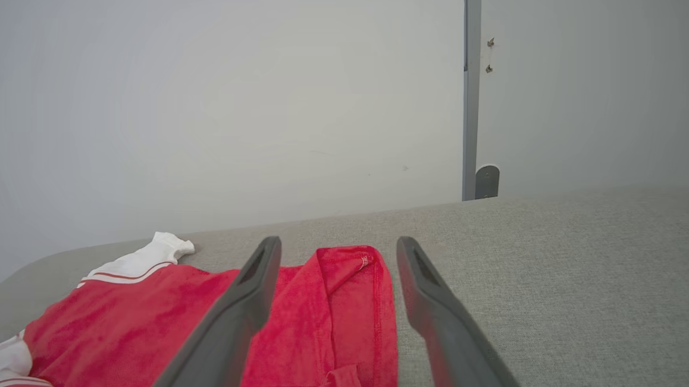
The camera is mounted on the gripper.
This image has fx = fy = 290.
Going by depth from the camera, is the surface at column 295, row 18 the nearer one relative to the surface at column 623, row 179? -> yep
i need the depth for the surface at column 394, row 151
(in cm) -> 51.7
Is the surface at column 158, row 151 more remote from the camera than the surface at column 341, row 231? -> yep
